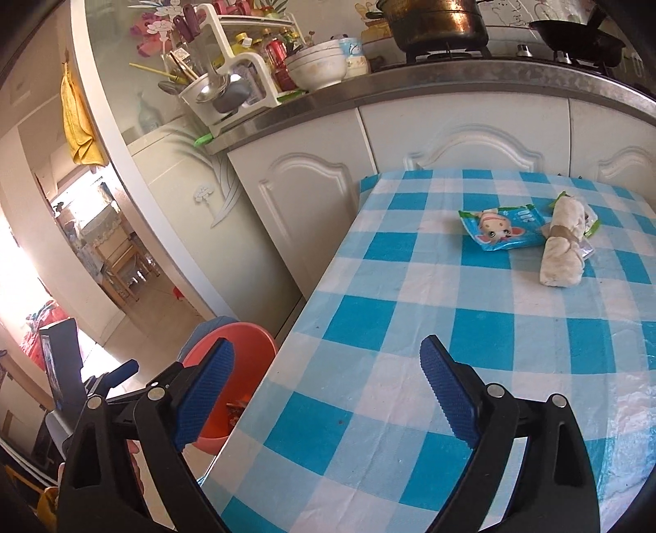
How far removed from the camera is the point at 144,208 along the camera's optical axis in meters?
0.48

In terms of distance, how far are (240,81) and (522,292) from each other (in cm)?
63.4

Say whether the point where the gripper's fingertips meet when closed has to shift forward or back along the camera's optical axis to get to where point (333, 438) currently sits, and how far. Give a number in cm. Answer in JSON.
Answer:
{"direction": "forward", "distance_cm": 2.6}

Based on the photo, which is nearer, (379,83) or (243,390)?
(379,83)

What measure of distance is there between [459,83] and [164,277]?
8.389 ft

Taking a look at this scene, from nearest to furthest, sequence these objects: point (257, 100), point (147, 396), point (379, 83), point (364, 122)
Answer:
point (147, 396)
point (379, 83)
point (364, 122)
point (257, 100)

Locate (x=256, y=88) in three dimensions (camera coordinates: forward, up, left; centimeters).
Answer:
(44.7, 41.6, 16.6)

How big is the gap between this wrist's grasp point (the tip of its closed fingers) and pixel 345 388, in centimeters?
8.0

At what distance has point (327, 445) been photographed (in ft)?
0.50

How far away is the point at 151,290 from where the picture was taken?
1.98 meters

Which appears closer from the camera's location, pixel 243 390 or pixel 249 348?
pixel 249 348

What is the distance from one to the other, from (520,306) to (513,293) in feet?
0.06

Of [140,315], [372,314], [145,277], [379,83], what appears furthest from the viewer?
[145,277]

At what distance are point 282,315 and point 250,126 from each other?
725 millimetres

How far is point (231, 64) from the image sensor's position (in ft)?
1.31

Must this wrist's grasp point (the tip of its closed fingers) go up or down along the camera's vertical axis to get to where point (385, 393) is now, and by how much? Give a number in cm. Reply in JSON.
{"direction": "down", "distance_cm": 5.5}

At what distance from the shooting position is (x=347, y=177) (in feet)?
1.74

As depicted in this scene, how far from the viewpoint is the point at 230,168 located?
0.72m

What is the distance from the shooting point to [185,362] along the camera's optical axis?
1.238 ft

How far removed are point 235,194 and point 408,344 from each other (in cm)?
73.5

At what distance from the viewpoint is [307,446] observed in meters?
0.15

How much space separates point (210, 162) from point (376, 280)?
66.3cm

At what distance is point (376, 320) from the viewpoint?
0.739 ft

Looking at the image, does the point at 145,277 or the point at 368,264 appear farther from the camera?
the point at 145,277

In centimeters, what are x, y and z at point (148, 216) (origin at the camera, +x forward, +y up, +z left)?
(49.7, 13.7, 44.8)

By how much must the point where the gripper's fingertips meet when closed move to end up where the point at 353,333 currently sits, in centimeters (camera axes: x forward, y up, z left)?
(9.4, -1.9, -2.0)

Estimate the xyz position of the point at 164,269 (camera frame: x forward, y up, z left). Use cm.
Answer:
(72.3, 0.6, 55.8)
